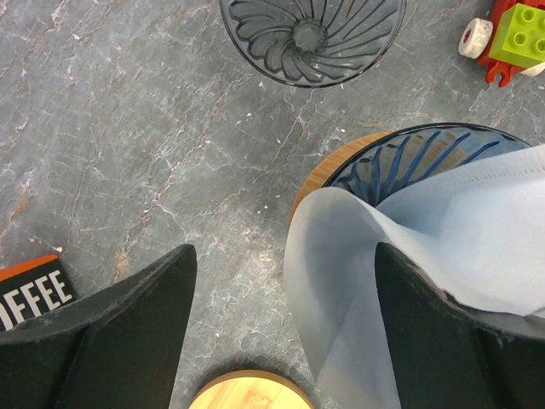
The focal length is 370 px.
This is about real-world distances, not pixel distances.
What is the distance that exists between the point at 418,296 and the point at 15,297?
0.914 ft

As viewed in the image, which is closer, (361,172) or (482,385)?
(482,385)

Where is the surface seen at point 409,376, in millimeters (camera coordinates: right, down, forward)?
(40, 51, 106)

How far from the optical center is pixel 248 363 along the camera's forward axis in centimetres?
32.8

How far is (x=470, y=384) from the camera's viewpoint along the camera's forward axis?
0.070 m

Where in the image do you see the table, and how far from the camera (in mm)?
(92, 128), 314 mm

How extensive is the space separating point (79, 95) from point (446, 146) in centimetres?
30.1

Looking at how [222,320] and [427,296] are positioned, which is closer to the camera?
[427,296]

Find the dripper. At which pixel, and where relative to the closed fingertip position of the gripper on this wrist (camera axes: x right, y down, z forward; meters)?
(398, 157), offset (0.035, -0.034, -0.034)

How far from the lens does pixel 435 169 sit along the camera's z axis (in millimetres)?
119

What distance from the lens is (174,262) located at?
124 mm

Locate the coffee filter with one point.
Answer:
(518, 231)

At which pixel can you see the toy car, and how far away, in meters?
[518,35], 0.242 meters

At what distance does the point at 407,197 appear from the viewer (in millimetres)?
122

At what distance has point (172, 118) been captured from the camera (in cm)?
30.9

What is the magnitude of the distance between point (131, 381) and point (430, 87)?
296mm

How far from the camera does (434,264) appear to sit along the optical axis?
0.114 metres

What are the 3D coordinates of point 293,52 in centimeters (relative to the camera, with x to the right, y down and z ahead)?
(1.7, -12.0, 29.0)

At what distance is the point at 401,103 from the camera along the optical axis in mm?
297

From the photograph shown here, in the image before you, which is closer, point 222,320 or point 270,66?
point 270,66

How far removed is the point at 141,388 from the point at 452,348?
77 mm
